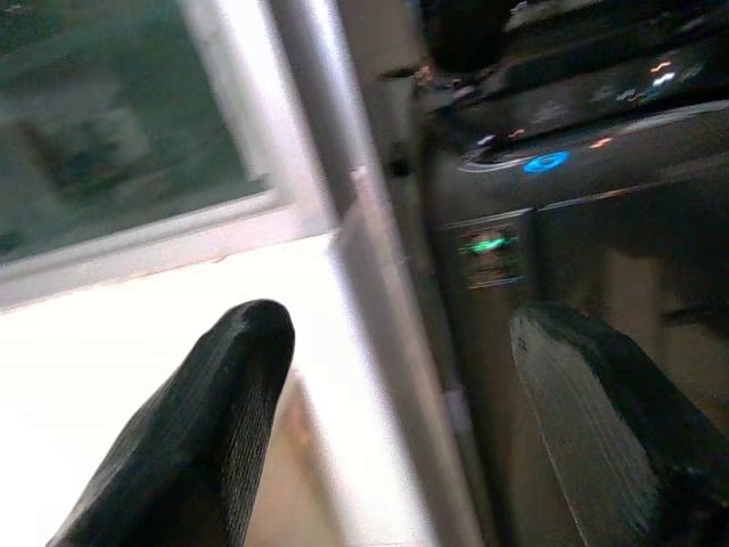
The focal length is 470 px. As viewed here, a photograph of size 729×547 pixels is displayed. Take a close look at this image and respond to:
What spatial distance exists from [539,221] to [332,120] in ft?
0.695

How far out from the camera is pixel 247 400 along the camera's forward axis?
0.237 feet

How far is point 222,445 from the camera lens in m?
0.063

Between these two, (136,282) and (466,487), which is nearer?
(136,282)

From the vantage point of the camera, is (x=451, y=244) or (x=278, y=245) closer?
(x=278, y=245)

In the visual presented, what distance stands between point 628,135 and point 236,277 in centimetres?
35.0

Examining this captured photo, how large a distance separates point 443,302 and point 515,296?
71 mm

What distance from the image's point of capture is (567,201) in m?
0.421

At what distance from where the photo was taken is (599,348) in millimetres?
71

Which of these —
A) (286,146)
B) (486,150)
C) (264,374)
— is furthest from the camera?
(486,150)

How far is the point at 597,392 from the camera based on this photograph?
0.222 feet

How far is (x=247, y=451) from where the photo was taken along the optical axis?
74 millimetres

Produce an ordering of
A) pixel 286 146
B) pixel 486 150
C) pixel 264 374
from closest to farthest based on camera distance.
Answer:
pixel 264 374
pixel 286 146
pixel 486 150

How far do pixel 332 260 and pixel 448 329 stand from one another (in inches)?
8.11

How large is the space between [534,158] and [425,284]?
6.12 inches

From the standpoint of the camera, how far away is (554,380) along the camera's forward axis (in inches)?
3.31

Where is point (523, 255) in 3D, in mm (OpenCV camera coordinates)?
(147, -16, 442)

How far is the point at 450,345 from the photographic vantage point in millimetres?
493

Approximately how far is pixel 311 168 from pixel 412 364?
0.218 metres

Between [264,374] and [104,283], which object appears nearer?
[264,374]

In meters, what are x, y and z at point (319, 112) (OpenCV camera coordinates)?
(-0.037, -0.119, 0.342)

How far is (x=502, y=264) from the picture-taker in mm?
448

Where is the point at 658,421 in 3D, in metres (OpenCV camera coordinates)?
(0.038, 0.019, 0.060)
